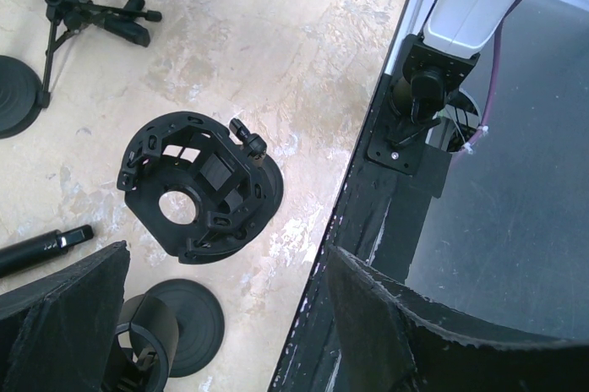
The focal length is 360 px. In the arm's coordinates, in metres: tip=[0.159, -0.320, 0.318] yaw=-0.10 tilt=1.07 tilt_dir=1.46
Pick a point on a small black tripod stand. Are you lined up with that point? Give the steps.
Small black tripod stand: pixel (73, 11)
Where the gripper would land, going straight down: (228, 261)
Offset right in the picture ~ -0.191 m
Offset up in the picture ~ 0.295 m
Picture right, in the arm's axes = (cos(yaw), sin(yaw)) = (cos(-0.10), sin(-0.10)) = (0.995, -0.100)
Picture up, in the arm's axes = (-sin(yaw), cos(yaw)) = (0.100, 0.995)
Move = offset right * picture right + offset up * picture up = -0.191 * (0.995, -0.100) + 0.295 * (0.100, 0.995) = (-0.161, 0.313) m
Goal = tip + move = (0.159, -0.320) + (-0.161, 0.313) = (-0.002, -0.007) m
Distance to move = sqrt((-0.161)**2 + 0.313**2) = 0.352 m
Lined up (within 0.02 m)? 0.352 >= 0.02, so no
